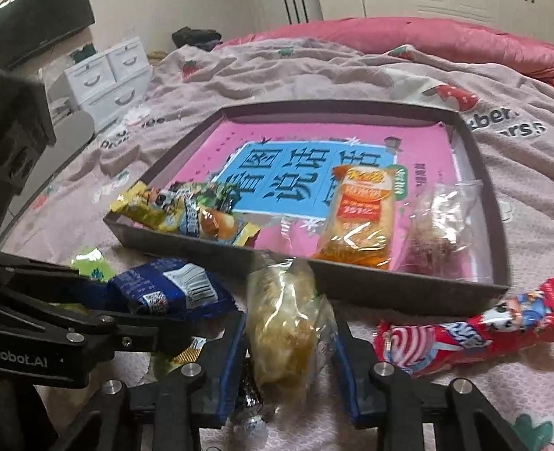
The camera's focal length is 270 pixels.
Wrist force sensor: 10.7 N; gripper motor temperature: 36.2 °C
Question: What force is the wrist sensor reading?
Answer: The wrist force sensor reads 10.7 N.

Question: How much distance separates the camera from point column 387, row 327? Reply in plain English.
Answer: From the lens, point column 387, row 327 is about 4.8 inches away.

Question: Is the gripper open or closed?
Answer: Partly open, around a packet

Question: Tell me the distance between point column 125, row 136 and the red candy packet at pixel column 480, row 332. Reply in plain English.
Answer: Point column 125, row 136 and the red candy packet at pixel column 480, row 332 sit about 21.3 inches from each other.

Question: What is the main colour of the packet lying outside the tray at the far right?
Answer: Red

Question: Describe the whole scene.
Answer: A shallow dark-rimmed tray with a pink and blue base sits on patterned fabric, with several shiny wrapped packets inside it. More packets lie on the fabric in front of the tray, near the black gripper. A small white set of drawers is visible in the background.

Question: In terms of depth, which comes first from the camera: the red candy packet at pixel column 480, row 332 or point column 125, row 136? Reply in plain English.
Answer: Looking at the red candy packet at pixel column 480, row 332 and point column 125, row 136, what sits nearer the lens is the red candy packet at pixel column 480, row 332.

